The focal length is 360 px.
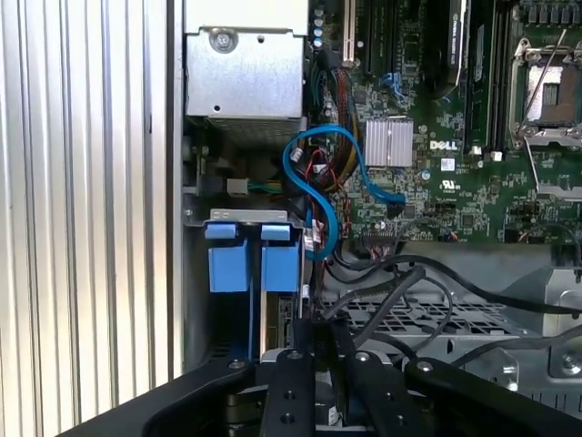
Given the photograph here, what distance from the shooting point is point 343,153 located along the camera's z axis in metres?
0.28

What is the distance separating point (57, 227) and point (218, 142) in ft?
0.74

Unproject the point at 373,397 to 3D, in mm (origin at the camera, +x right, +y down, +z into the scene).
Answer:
(20, 42, 87)

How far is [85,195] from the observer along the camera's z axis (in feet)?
1.16

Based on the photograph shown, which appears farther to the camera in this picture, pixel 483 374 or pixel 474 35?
pixel 474 35

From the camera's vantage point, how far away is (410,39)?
331 mm

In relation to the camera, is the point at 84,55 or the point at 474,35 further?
the point at 84,55

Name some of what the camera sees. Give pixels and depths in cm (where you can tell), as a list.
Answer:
- perforated plate [437,321]
- blue cable [321,131]
- finned heat sink [389,142]: 33.2 cm

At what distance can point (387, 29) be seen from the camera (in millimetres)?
329

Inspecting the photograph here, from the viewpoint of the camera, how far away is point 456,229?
13.70 inches

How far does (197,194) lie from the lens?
0.700 feet

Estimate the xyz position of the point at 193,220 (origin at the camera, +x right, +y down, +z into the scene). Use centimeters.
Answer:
(-5.6, -0.2, 20.9)

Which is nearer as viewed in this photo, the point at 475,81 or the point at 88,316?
the point at 475,81

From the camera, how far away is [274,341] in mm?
215

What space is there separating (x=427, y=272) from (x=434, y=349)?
4.00 inches

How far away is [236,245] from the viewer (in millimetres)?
211

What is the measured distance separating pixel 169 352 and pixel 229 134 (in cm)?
24.3

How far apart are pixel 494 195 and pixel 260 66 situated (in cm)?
27.0
